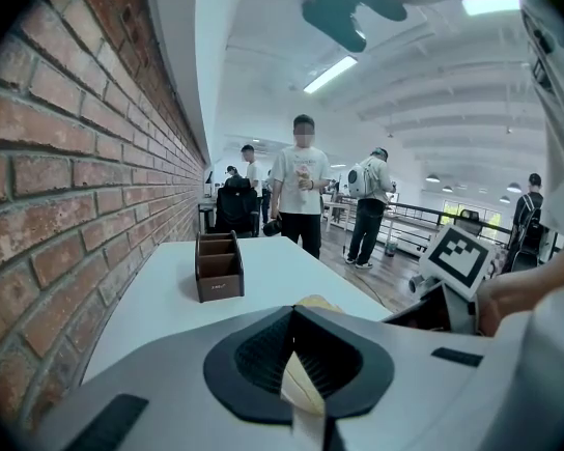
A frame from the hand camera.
Operator: From the box located at <219, 268>, how far is the spot at <248, 128>?
Robot: 3.38 m
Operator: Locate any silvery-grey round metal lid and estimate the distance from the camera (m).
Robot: The camera can't see the silvery-grey round metal lid from here.
